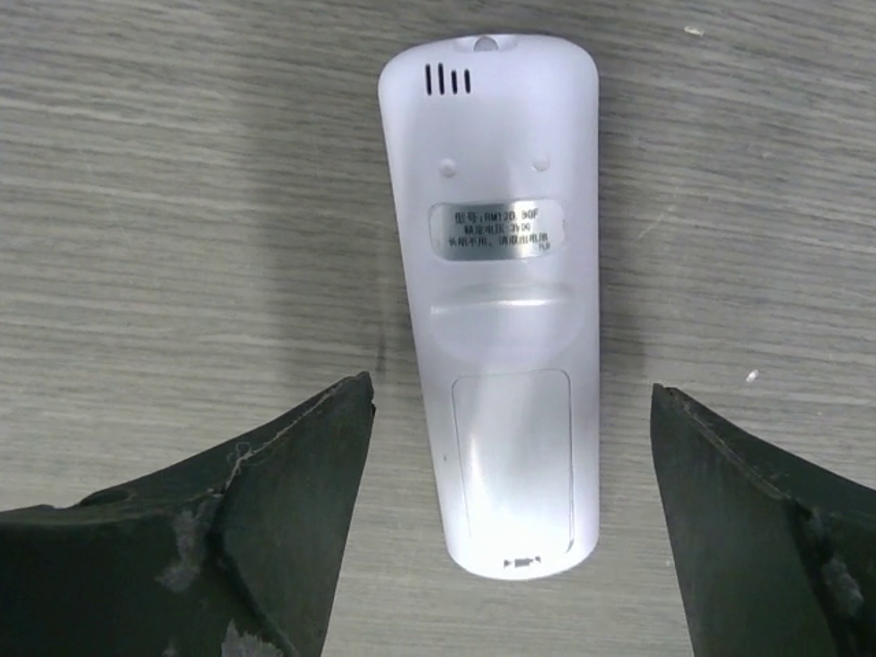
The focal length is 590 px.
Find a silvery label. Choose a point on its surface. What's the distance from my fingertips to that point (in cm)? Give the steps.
Where the fingertips would meet: at (508, 397), depth ≈ 14.9 cm
Silvery label: at (498, 232), depth ≈ 12.3 cm
Ahead = object depth - fingertip depth = 12.3 - 14.9 = -2.6 cm
Right of the fingertips ≈ -0.1 cm
Down from the fingertips ≈ -3.7 cm
Straight-line distance = √(ahead² + right² + down²) = √((-2.6)² + (-0.1)² + (-3.7)²) = 4.5 cm
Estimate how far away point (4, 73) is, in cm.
12.5
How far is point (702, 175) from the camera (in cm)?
14.2
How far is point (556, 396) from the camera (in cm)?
14.1
